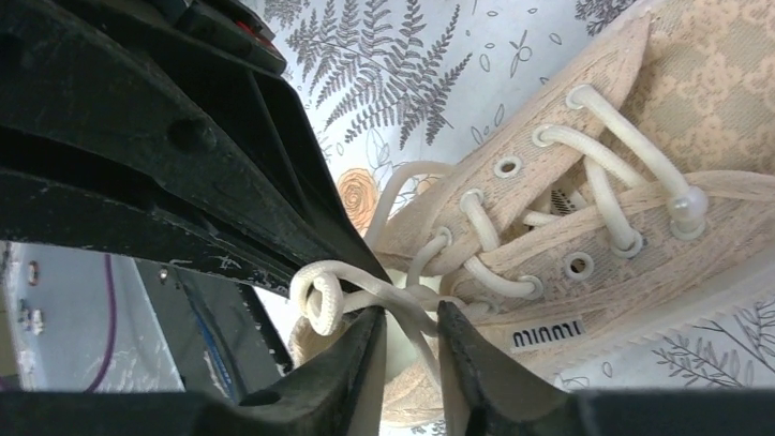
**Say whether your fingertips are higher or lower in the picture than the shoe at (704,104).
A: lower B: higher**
A: lower

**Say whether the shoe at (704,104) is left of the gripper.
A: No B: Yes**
A: No

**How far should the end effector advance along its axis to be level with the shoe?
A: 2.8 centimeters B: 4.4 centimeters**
B: 4.4 centimeters

